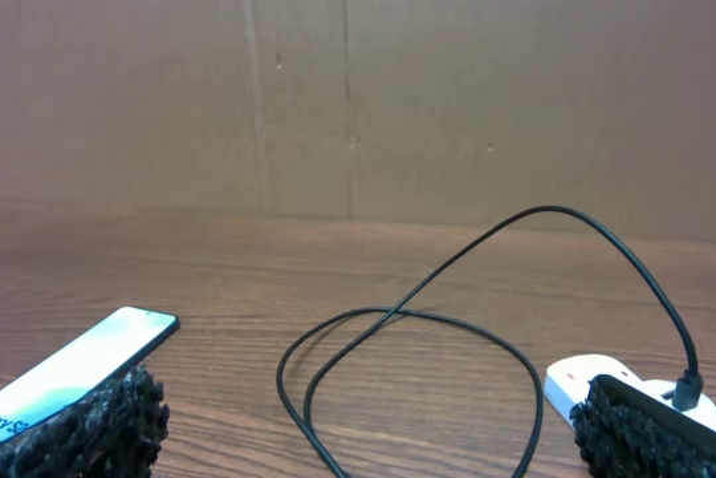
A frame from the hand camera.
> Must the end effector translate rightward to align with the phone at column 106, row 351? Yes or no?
No.
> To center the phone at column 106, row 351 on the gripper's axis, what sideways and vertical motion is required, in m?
It's 0.24 m to the left and 0.18 m down.
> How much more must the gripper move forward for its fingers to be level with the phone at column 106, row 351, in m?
0.23 m more.
